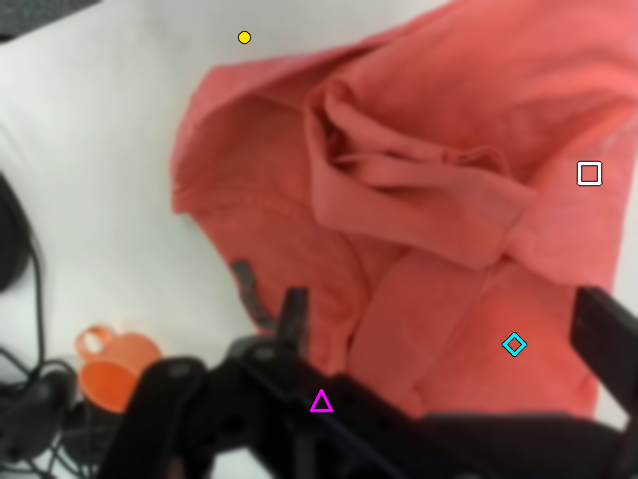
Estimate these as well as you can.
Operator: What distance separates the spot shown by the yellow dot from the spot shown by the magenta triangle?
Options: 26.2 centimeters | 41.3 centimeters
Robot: 26.2 centimeters
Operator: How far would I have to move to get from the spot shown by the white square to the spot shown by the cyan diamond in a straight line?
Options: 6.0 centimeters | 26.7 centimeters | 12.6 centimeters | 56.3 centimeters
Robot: 12.6 centimeters
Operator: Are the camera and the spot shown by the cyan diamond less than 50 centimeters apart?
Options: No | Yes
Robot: Yes
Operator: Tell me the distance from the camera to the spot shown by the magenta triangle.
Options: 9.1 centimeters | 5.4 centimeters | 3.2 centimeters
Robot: 9.1 centimeters
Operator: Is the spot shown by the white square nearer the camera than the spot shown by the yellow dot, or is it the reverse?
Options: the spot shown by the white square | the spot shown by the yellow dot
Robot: the spot shown by the white square
